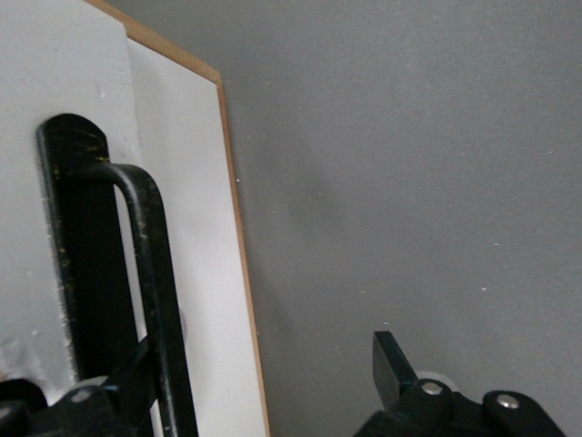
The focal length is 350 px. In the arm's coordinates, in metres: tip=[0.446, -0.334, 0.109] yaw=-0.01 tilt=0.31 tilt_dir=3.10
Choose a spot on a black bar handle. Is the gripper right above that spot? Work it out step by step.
Black bar handle: pixel (150, 273)
Going straight down, the gripper lands at: (327, 288)
Gap right in the picture ≈ -0.023 m
Gap up in the picture ≈ 0.049 m
Picture right, in the arm's axes = (cos(yaw), sin(yaw)) = (cos(-0.01), sin(-0.01)) = (1.000, -0.010)
Picture up, in the arm's axes = (-sin(yaw), cos(yaw)) = (0.010, 1.000)
Move = gap right · picture right + gap up · picture up = -0.023 · (1.000, -0.010) + 0.049 · (0.010, 1.000) = (-0.023, 0.049) m
Target = tip + move = (0.446, -0.334) + (-0.023, 0.049) = (0.423, -0.285) m
Length of the move = √((-0.023)² + 0.049²) = 0.054 m
Lined up (within 0.02 m)? 0.054 ≥ 0.02, so no
